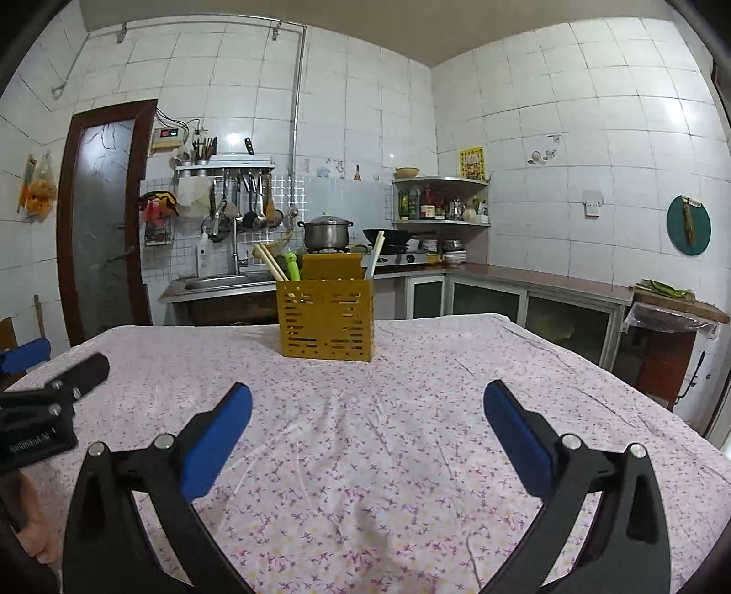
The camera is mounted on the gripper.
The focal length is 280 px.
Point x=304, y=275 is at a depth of 50 centimetres.
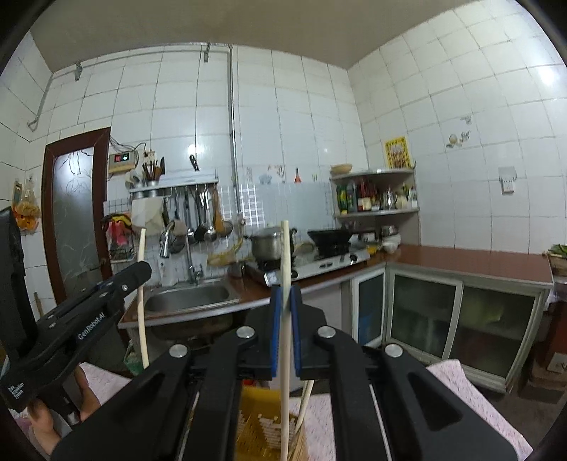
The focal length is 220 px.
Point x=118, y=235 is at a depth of 111 centimetres.
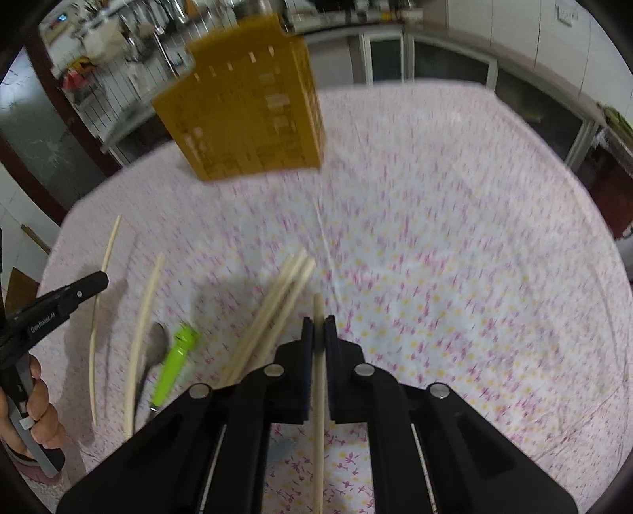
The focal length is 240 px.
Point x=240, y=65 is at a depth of 14 centimetres.
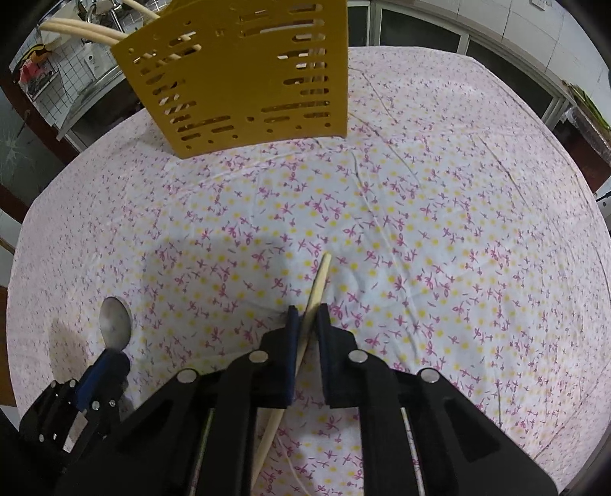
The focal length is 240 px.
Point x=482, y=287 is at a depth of 12 centimetres.
